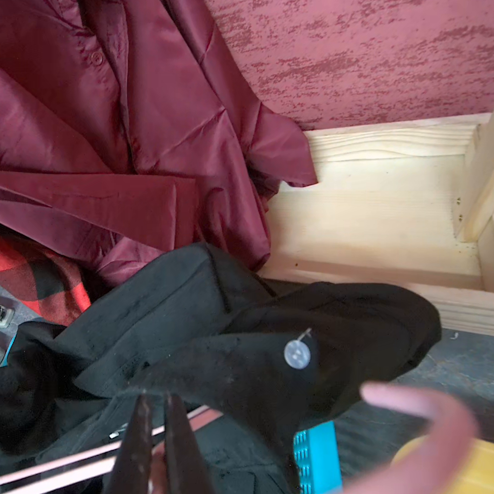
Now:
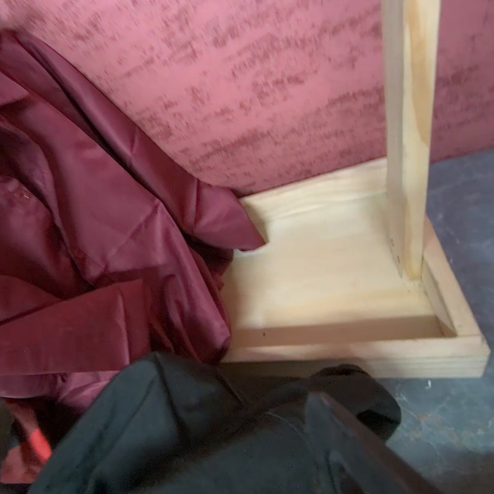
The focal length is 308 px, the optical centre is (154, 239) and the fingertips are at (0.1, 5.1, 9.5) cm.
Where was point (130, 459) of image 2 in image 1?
[172, 321]
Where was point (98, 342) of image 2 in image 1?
[151, 219]
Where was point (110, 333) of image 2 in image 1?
[162, 216]
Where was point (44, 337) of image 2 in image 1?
[107, 195]
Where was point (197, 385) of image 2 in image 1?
[243, 277]
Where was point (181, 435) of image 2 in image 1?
[226, 310]
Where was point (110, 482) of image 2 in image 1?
[147, 337]
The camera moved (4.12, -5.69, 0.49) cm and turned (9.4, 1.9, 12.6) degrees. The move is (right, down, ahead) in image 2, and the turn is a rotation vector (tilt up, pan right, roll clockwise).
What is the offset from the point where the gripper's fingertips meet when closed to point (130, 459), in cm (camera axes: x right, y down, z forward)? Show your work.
Match in image 1: (172, 321)
Lens distortion: small, but non-square pixels can throw off triangulation
Depth ~ 24.3 cm
Right of the camera ~ -1.9 cm
Down from the camera ~ 16.2 cm
Offset = (right, down, depth) - fingertips = (-1.9, 16.2, 24.3) - (0.1, 5.1, 9.5) = (-2.0, 11.1, 14.8) cm
Between the fingers? no
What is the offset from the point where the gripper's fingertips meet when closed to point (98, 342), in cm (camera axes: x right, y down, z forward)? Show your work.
Match in image 1: (151, 219)
Lens distortion: small, but non-square pixels can throw off triangulation
Depth ~ 28.4 cm
Right of the camera ~ -5.1 cm
Down from the camera ~ 8.8 cm
Offset = (right, down, depth) - fingertips = (-5.1, 8.8, 28.4) - (0.1, 5.1, 9.5) = (-5.2, 3.7, 18.9) cm
Between the fingers? no
